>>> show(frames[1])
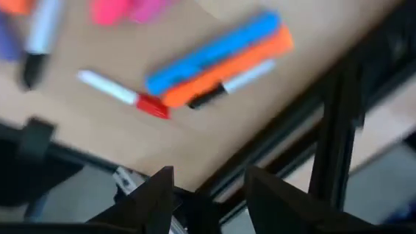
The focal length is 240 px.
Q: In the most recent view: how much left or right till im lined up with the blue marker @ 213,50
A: right by 1.4 cm
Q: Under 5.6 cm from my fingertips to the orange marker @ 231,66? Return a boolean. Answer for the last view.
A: false
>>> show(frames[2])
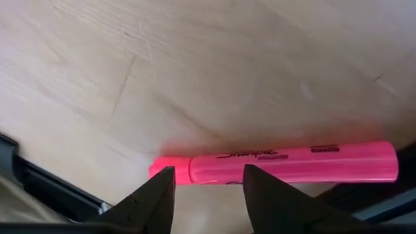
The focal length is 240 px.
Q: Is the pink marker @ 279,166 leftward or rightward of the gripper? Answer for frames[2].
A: right
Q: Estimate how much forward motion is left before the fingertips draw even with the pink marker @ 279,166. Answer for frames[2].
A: 1.0 cm
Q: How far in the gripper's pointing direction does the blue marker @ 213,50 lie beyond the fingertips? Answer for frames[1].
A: 11.9 cm
